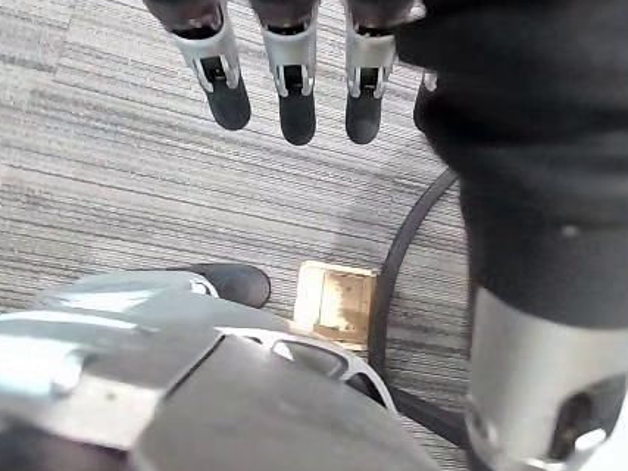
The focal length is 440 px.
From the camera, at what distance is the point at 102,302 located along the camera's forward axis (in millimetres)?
210

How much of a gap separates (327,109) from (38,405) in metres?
0.613

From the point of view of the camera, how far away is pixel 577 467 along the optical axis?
0.253 ft

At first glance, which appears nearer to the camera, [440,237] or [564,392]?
[564,392]

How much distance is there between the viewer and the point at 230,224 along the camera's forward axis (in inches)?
24.13

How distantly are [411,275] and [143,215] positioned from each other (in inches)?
14.82

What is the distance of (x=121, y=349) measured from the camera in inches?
4.91

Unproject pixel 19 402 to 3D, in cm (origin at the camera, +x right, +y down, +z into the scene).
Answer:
(-6.2, 3.5, 9.8)

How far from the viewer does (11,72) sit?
1.917ft

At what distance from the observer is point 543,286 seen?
0.060 m

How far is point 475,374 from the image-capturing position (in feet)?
0.257

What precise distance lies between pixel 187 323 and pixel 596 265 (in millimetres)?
147

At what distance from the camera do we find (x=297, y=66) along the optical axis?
0.167 metres

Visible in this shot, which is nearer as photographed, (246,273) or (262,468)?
(262,468)

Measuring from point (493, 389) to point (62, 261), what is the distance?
1.956 feet

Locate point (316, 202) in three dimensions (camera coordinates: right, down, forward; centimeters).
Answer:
(0.5, -4.7, 64.2)

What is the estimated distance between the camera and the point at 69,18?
608 millimetres

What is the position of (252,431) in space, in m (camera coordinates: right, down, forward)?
(-0.013, 0.042, 0.095)

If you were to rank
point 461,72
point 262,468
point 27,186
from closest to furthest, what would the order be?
point 461,72, point 262,468, point 27,186

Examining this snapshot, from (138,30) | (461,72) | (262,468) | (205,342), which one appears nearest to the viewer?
(461,72)

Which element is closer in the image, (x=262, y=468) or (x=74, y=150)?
(x=262, y=468)

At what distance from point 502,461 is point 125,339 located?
10.7 centimetres

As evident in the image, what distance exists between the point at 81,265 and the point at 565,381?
0.598 m
